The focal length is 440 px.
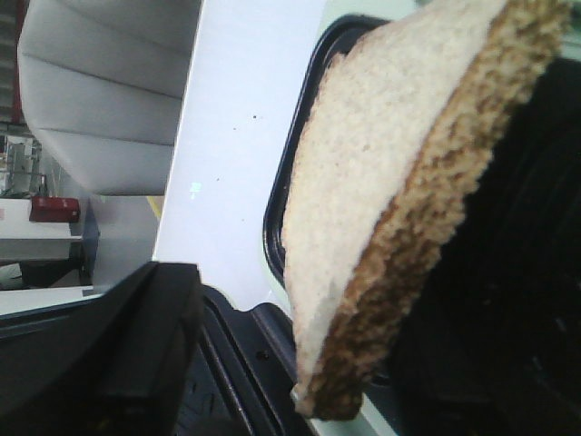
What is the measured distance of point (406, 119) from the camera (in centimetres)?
8.8

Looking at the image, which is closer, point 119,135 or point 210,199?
point 210,199

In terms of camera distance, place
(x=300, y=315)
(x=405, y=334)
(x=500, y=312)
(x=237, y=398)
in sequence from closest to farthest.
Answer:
(x=405, y=334)
(x=300, y=315)
(x=500, y=312)
(x=237, y=398)

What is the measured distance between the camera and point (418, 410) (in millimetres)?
79

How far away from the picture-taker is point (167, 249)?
0.593 metres

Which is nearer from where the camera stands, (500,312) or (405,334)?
(405,334)

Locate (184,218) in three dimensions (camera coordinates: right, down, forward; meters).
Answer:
(-0.131, 0.025, 0.549)

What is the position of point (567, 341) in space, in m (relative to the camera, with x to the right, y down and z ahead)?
(0.077, 0.040, 0.125)

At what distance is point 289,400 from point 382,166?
0.135 m

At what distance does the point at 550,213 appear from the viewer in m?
0.131

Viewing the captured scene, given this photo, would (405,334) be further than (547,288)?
No

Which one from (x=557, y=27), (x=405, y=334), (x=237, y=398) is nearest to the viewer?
(x=557, y=27)

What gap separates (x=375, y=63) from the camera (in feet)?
0.380

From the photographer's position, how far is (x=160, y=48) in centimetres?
104.5

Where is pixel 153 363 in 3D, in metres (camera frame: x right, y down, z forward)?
(-0.025, 0.030, 0.081)

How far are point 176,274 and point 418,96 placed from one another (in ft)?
0.225

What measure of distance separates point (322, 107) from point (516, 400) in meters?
0.099

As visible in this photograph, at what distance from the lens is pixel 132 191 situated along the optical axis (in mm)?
1084

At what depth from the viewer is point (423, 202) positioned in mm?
78

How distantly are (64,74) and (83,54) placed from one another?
0.218ft

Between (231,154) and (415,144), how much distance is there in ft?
1.243

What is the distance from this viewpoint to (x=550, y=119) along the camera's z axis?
130 millimetres

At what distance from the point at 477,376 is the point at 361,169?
0.152 ft
